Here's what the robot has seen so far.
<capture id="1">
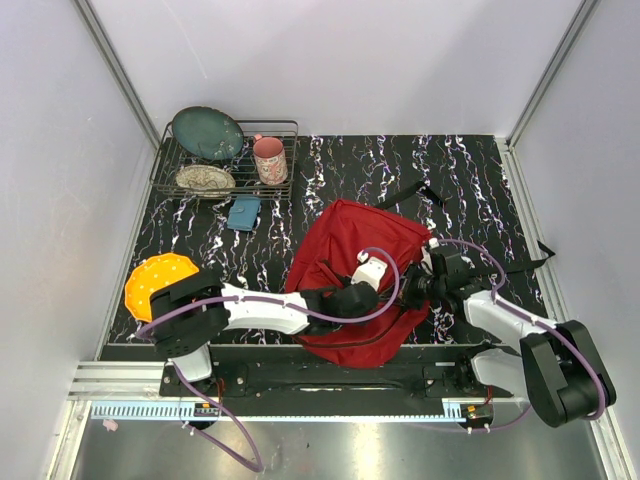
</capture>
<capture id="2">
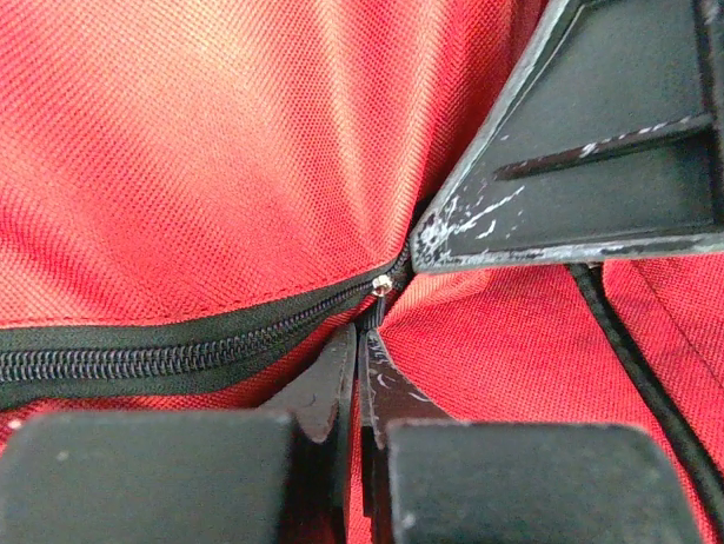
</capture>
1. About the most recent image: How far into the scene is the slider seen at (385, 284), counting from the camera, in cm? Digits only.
13.3
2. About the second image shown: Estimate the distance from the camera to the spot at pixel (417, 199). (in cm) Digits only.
12.8
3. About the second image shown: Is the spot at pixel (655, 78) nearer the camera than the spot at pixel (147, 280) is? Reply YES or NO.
YES
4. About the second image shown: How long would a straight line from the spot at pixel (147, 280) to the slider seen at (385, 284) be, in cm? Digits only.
6.3
